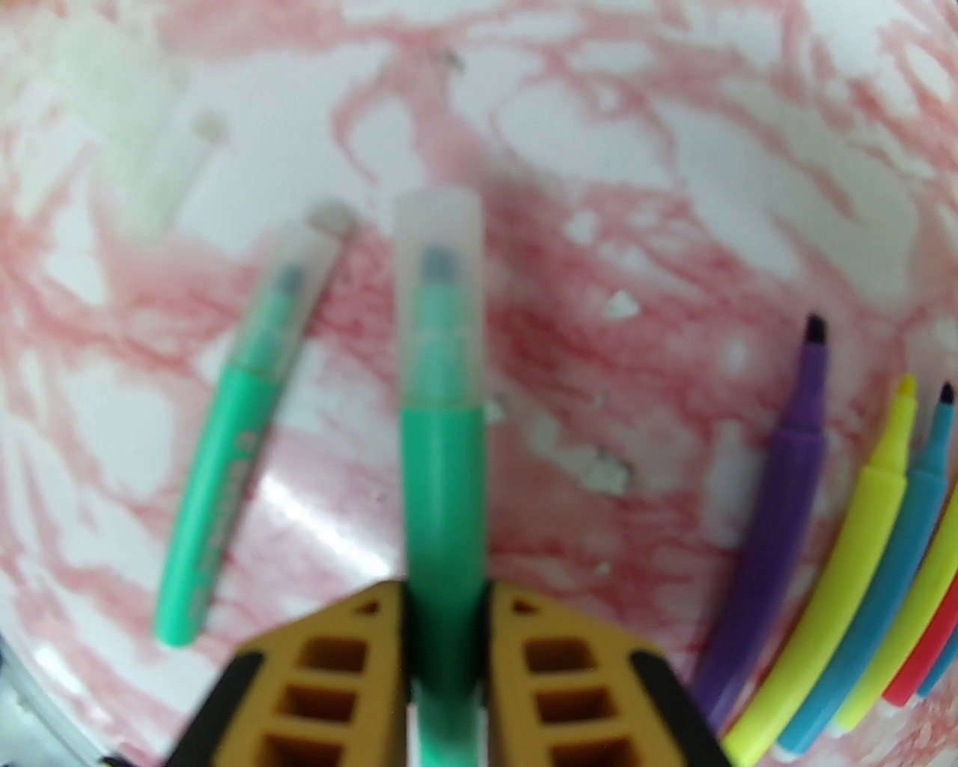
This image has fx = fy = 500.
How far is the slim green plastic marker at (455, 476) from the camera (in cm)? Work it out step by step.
Actual size: about 1.4 cm
Opposite edges: (403, 477), (485, 476)
Size in the image = sqrt((485 - 403)^2 + (477 - 476)^2) = 82 px
Distance = focal length * actual size / size in the image = 500 * 1.4 / 82 = 8.5 cm
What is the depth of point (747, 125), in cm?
9.7
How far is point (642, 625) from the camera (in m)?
0.10
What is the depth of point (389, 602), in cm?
7.8
